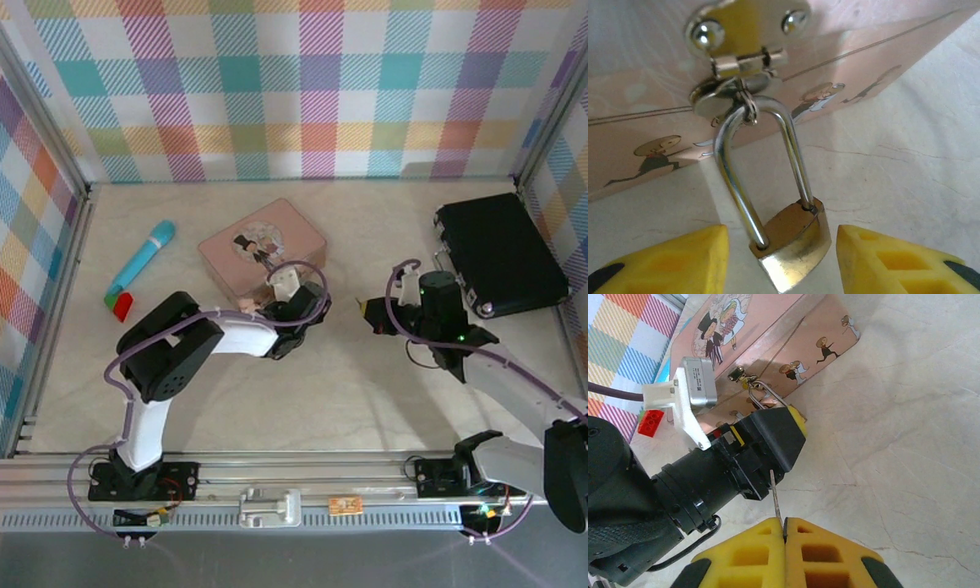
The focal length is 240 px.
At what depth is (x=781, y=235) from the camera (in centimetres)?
8.0

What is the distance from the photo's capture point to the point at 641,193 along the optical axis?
3.65 inches

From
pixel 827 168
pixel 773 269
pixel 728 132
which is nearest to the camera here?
pixel 728 132

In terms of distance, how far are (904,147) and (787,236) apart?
4.03 inches

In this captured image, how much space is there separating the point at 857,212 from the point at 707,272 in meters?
0.078

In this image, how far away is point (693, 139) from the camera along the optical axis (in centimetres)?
7.5

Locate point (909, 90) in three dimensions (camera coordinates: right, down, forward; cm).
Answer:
(9.0, -4.0, 16.7)

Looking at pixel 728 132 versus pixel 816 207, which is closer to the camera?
pixel 728 132

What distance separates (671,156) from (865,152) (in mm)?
100

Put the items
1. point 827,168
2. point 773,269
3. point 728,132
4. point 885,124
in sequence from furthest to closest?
point 885,124, point 827,168, point 773,269, point 728,132

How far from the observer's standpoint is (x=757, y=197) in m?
0.106

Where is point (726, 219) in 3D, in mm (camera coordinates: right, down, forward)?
(-22, 30, 99)

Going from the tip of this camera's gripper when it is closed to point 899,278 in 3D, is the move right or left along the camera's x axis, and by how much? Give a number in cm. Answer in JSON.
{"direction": "right", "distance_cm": 2.8}

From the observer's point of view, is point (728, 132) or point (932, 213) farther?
point (932, 213)

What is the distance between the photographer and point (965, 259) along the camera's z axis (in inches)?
5.09

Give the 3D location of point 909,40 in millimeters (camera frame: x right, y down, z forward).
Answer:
(46, -38, 84)

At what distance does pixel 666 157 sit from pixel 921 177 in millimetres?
136

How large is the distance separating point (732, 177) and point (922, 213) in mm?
117

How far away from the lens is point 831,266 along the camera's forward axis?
105 millimetres

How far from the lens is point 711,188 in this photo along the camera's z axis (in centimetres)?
10.1

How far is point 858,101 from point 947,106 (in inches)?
3.13

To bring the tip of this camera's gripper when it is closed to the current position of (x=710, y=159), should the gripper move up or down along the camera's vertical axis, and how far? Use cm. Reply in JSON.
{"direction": "up", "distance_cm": 3.0}

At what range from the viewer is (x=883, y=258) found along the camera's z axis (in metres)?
0.070

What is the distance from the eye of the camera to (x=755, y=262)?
0.316ft

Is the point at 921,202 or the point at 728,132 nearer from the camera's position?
the point at 728,132

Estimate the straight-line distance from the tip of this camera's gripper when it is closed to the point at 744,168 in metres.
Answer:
0.035

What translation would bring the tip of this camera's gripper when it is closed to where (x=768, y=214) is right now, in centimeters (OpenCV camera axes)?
(-0.6, -0.6, 1.2)
